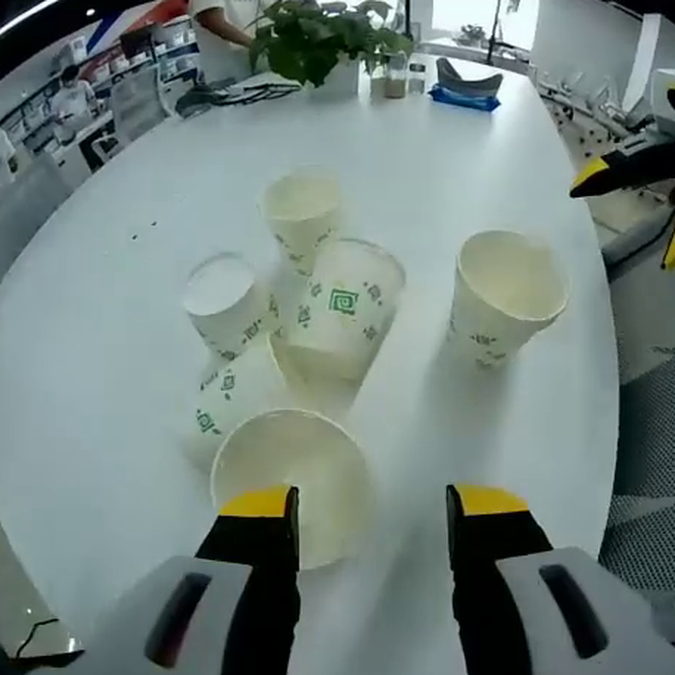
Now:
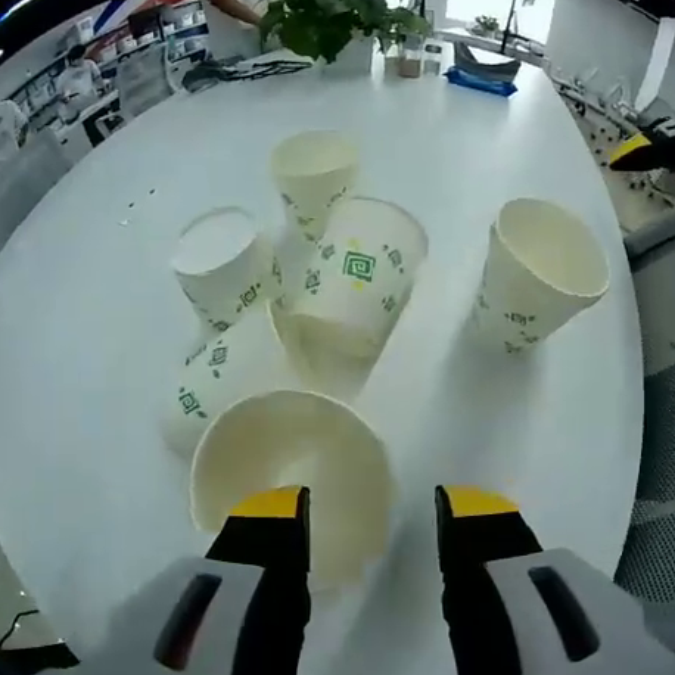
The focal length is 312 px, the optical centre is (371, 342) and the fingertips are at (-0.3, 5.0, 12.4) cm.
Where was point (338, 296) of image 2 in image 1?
[326, 329]
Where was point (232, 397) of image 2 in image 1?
[241, 416]
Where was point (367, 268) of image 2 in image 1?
[350, 304]
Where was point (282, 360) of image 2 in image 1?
[281, 384]
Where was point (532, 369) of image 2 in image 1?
[504, 381]
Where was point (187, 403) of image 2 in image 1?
[204, 422]
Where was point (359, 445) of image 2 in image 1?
[348, 456]
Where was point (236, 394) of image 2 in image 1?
[244, 414]
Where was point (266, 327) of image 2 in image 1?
[267, 359]
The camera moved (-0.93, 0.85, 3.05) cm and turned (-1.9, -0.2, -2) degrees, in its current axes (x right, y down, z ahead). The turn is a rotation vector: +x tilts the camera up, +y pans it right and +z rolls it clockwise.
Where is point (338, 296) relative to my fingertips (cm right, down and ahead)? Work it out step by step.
Match in image 1: (326, 329)
Lens distortion: small
Without the rotation = (326, 329) rotated by (1.9, 0.2, 2) degrees = (328, 317)
Parallax in y = 317 - 296 = 21 px
Pixels from centre = 317 - 342 = -25 px
Depth = (focal length · move down - pixels from centre · move ahead) / parallax = (312 · 0.85 - (-25) · 3.05) / 21 = (265.2 - (-76.25)) / 21 = 341.45 / 21 = 16.3 cm
Right of the camera = (x - centre x) · depth / focal length = (338 - 371) · 16.3 / 312 = -1.7 cm
Down from the camera = (y - centre y) · depth / focal length = (296 - 342) · 16.3 / 312 = -2.4 cm
From the fingertips = (right, down, depth) - fingertips = (-1.7, -2.4, 16.3) - (-0.3, 5.0, 12.4) = (-1.4, -7.4, 3.9) cm
Between the fingers? no
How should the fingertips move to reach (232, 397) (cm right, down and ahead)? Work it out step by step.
Match in image 1: (241, 416)
Lens distortion: small
Without the rotation = (241, 416) rotated by (1.9, 0.2, 2) degrees = (241, 401)
Parallax in x = 241 - 232 = 9 px, too small to triangulate
Depth ≈ 13.0 cm
Right of the camera ≈ -6.3 cm
Down from the camera ≈ 2.5 cm
From the fingertips = (right, down, depth) - fingertips = (-6.3, 2.5, 13.0) - (-0.3, 5.0, 12.4) = (-6.0, -2.5, 0.6) cm
Between the fingers? no
